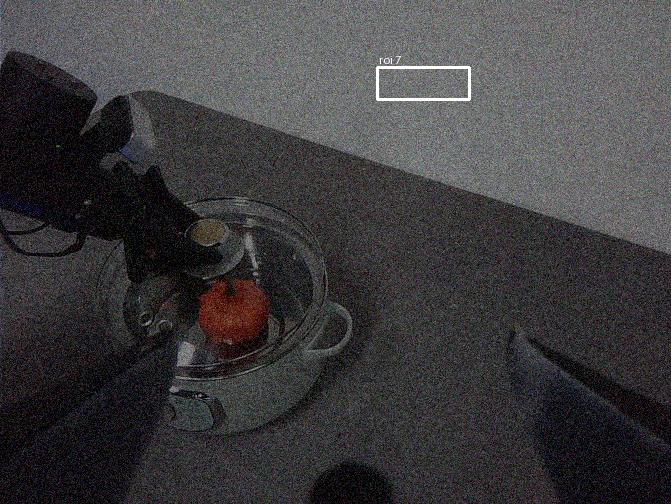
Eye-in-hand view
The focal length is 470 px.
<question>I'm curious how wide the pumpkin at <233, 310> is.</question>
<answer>8.0 centimeters</answer>
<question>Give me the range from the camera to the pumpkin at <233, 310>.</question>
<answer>53.8 centimeters</answer>
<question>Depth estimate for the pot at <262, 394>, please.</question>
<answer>48.1 centimeters</answer>
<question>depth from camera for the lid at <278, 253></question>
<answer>59.4 centimeters</answer>
